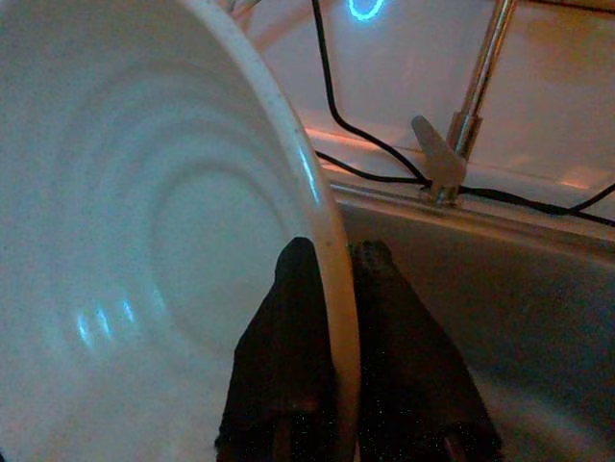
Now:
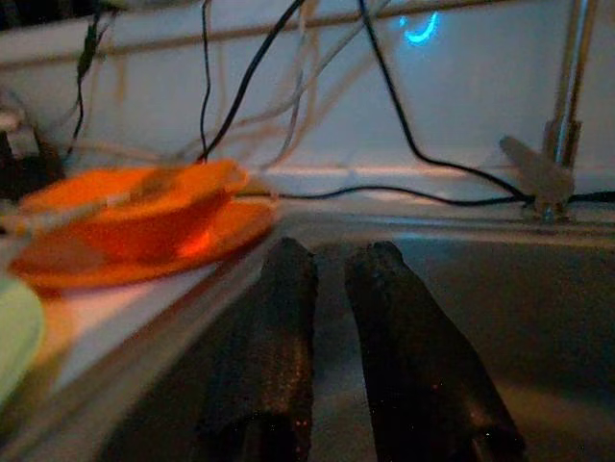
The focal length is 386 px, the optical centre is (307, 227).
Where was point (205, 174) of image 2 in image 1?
hidden
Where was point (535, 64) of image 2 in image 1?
[456, 58]
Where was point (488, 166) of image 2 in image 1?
[399, 146]
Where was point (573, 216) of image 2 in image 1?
[460, 204]
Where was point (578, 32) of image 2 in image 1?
[495, 34]
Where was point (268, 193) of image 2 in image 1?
hidden
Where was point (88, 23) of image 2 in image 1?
out of view
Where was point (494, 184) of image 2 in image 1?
[401, 163]
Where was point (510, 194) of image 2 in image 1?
[413, 176]
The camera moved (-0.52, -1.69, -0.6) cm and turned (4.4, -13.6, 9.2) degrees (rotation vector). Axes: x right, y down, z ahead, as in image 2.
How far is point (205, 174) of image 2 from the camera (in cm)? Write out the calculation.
Same point in image 1: hidden, so can't triangulate
Depth ~ 41.0 cm
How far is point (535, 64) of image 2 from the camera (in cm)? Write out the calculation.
Same point in image 1: (456, 58)
Lens distortion: small
Corrected for the turn = (456, 58) rotated by (-4.4, 13.6, -9.2) degrees = (535, 43)
Shift in y = 43 - 64 = -21 px
Pixels from centre = 43 - 227 = -184 px
Depth = (focal length * move down - pixels from centre * move ahead) / shift = (386 * (-1.69) - (-184) * (-0.6)) / (-21) = (-652.34 - 110.4) / (-21) = -762.74 / (-21) = 36.3 cm
